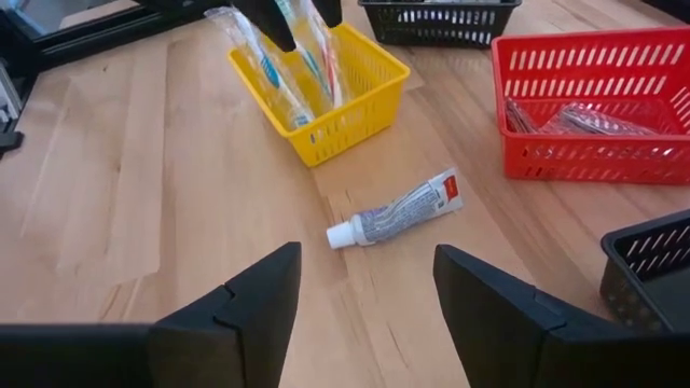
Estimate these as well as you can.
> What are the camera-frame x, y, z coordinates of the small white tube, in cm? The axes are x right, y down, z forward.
(2.3, 2.1, 24.4)
